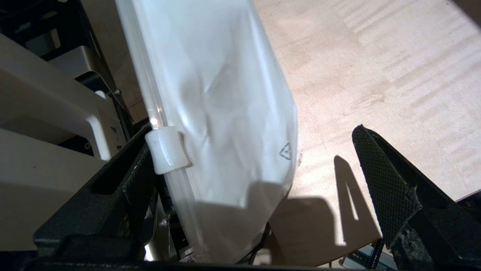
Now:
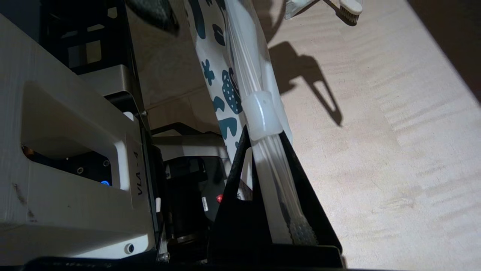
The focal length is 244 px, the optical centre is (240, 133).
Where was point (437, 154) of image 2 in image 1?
[401, 45]
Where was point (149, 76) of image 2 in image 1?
[128, 72]
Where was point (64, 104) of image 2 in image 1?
[12, 73]
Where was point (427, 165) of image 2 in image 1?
[393, 58]
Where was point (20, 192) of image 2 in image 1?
out of view
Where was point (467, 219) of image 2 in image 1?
[437, 100]
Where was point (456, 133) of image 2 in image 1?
[418, 21]
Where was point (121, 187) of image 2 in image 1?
[102, 158]
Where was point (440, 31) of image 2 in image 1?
out of view
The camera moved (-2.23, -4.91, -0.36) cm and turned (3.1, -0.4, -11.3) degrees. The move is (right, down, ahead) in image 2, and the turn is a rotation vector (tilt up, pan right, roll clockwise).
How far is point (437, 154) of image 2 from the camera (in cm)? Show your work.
In image 1: (401, 45)
Lens distortion: small
Corrected for the turn = (401, 45) rotated by (-3.1, 0.4, 11.3) degrees = (414, 92)
Shift in y = 92 - 154 = -62 px
Pixels from centre = 92 - 133 = -41 px
Depth = (focal length * move down - pixels from centre * move ahead) / shift = (244 * (-4.91) - (-41) * (-0.36)) / (-62) = (-1198.04 - 14.76) / (-62) = -1212.8 / (-62) = 19.6 cm
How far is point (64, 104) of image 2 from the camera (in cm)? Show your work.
In image 1: (12, 73)
Lens distortion: small
Corrected for the turn = (12, 73) rotated by (-3.1, 0.4, 11.3) degrees = (33, 45)
Shift in y = 45 - 104 = -59 px
Pixels from centre = 45 - 133 = -88 px
Depth = (focal length * move down - pixels from centre * move ahead) / shift = (244 * (-4.91) - (-88) * (-0.36)) / (-59) = (-1198.04 - 31.68) / (-59) = -1229.72 / (-59) = 20.8 cm
